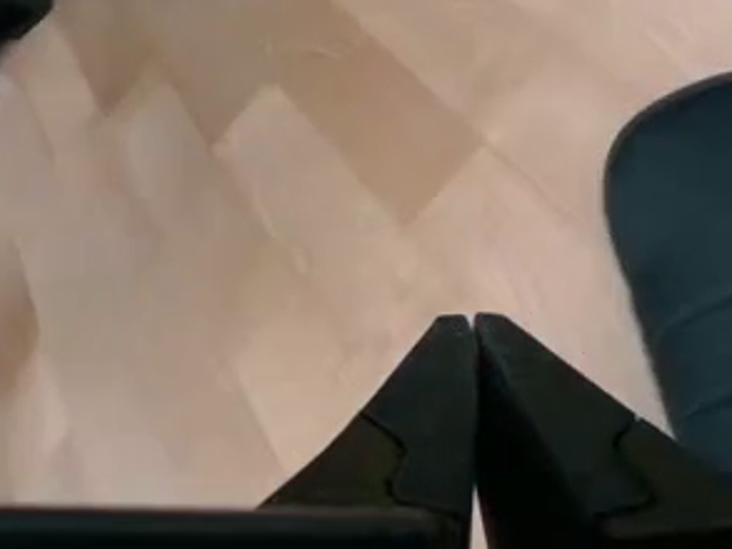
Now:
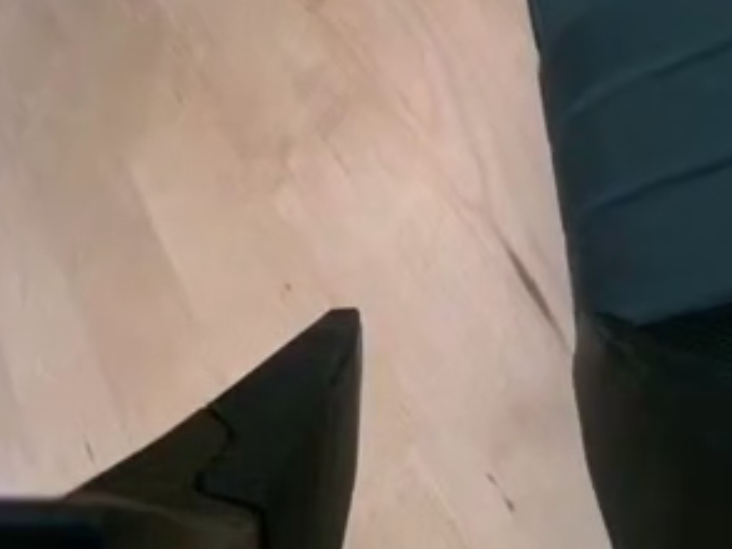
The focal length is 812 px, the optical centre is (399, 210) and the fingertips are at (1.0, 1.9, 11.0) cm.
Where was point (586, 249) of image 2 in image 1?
[693, 440]
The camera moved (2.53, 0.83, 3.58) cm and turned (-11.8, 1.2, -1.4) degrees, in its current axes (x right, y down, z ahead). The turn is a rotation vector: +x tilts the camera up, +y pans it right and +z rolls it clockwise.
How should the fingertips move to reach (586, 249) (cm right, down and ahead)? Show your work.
In image 1: (693, 440)
Lens distortion: small
With the camera's turn undone = (693, 440) rotated by (11.8, -1.2, 1.4) degrees = (660, 273)
Parallax in x = 660 - 586 = 74 px
Pixels from centre = 660 - 399 = 261 px
Depth = (focal length * move right - pixels from centre * move ahead) / parallax = (812 * 2.53 - 261 * 3.58) / 74 = (2054.36 - 934.38) / 74 = 1119.98 / 74 = 15.1 cm
Right of the camera = (x - centre x) * depth / focal length = (586 - 399) * 15.1 / 812 = 3.5 cm
Down from the camera = (y - centre y) * depth / focal length = (249 - 210) * 15.1 / 812 = 0.7 cm
From the fingertips = (right, down, depth) - fingertips = (3.5, 0.7, 15.1) - (1.0, 1.9, 11.0) = (2.5, -1.2, 4.1) cm
Would the fingertips close on that exact spot? no
